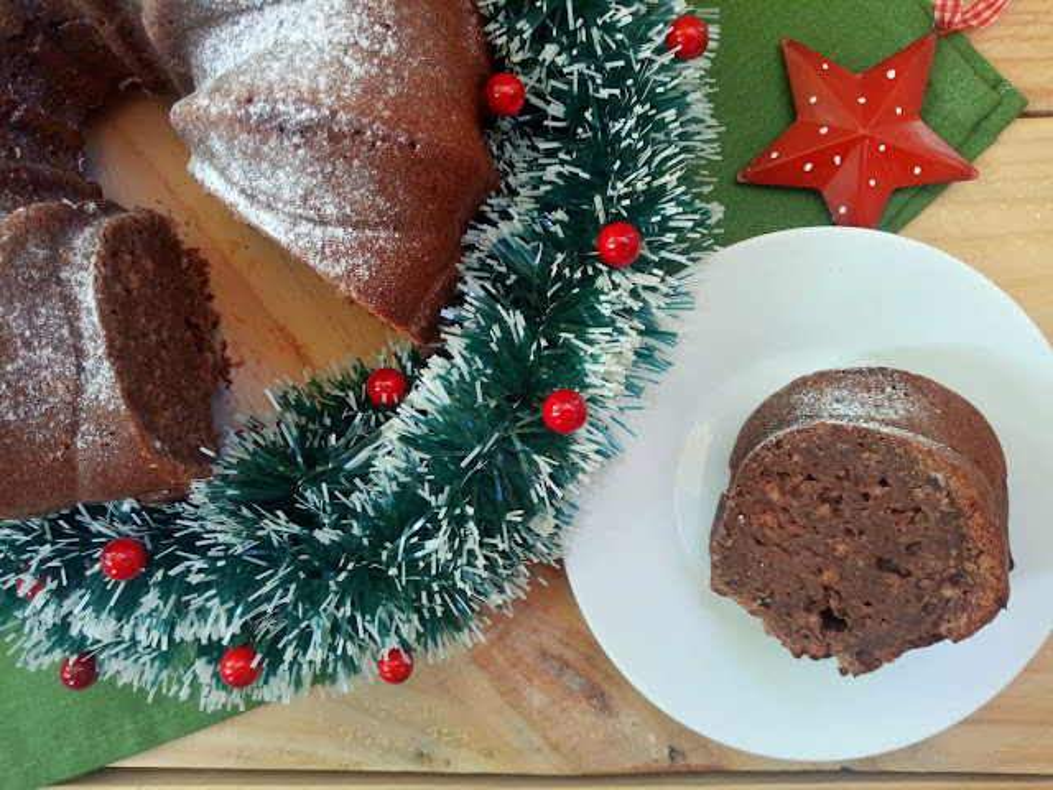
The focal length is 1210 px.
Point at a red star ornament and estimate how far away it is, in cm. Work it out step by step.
Pixel: (858, 134)
Edges: (739, 173), (923, 122)
Apparent span = sqrt((923 - 739)**2 + (173 - 122)**2) = 191 px
Actual span ~ 5.9 cm
Distance from the camera = focal length * actual span / apparent span = 1210 * 5.9 / 191 = 37.4 cm
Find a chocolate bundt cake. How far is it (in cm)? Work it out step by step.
Pixel: (864, 517)
Edges: (713, 586), (1002, 455)
Apparent span = sqrt((1002 - 713)**2 + (586 - 455)**2) = 317 px
Actual span ~ 9.3 cm
Distance from the camera = focal length * actual span / apparent span = 1210 * 9.3 / 317 = 35.5 cm
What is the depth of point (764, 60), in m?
0.387
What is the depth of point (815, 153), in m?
0.374
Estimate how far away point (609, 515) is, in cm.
37.7
